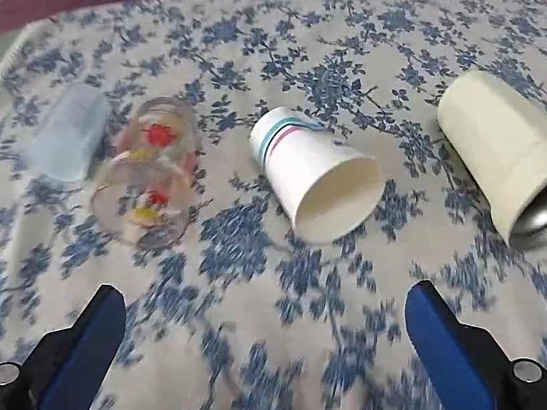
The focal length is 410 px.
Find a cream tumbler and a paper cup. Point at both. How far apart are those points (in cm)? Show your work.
Cream tumbler: at (516, 153), depth: about 23.7 cm
Paper cup: at (313, 174), depth: about 24.2 cm
Difference in the image plane: about 13.9 cm
Depth difference = 24.2 - 23.7 = 0.5 cm
Distance = sqrt(difference in the image plane^2 + depth difference^2) = sqrt(13.9^2 + 0.5^2) = 13.9 cm
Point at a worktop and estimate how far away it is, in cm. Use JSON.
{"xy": [268, 394], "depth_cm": 21.3}
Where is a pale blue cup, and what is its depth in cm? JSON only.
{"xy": [68, 134], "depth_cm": 30.3}
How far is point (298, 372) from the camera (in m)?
0.221
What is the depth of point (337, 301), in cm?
25.2
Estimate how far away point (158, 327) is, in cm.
24.2
